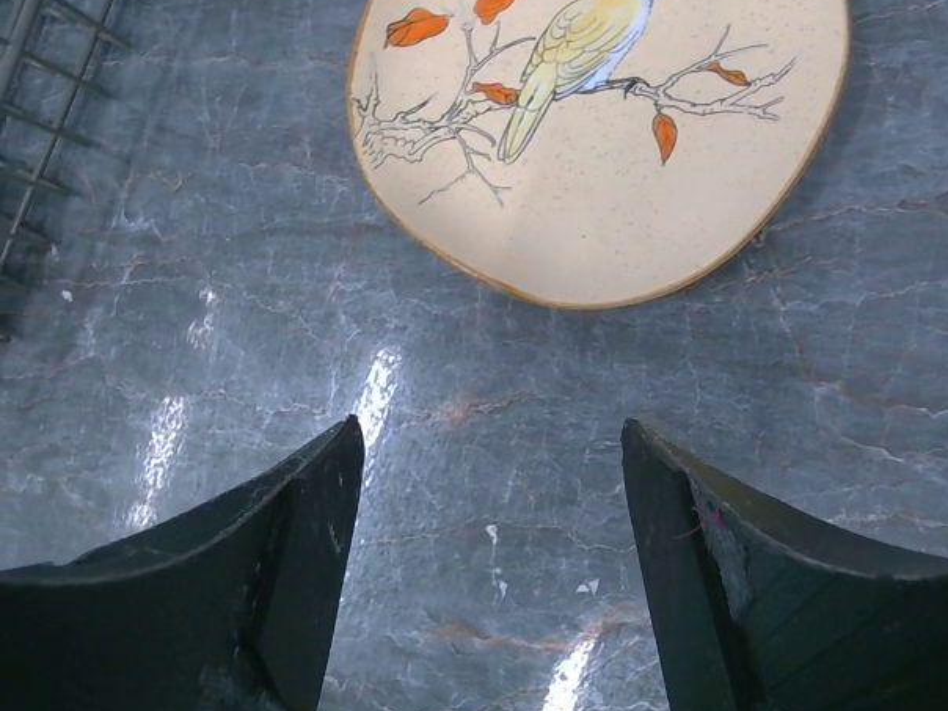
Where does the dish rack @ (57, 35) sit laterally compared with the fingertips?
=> 247 millimeters left
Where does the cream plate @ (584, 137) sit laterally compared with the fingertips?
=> 40 millimeters right
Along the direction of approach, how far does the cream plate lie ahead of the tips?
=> 162 millimeters
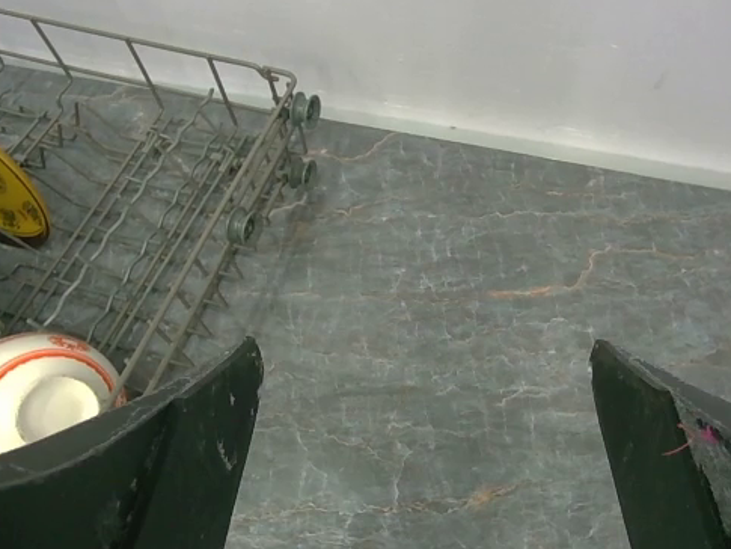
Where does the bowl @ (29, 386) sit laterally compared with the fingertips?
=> 251 millimeters left
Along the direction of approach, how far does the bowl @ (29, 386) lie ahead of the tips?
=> 106 millimeters
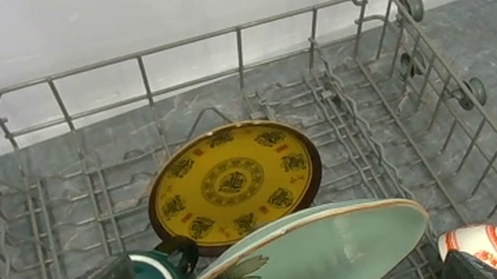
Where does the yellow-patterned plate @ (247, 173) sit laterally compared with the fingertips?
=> 37 millimeters left
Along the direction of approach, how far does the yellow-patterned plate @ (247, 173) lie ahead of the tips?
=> 231 millimeters
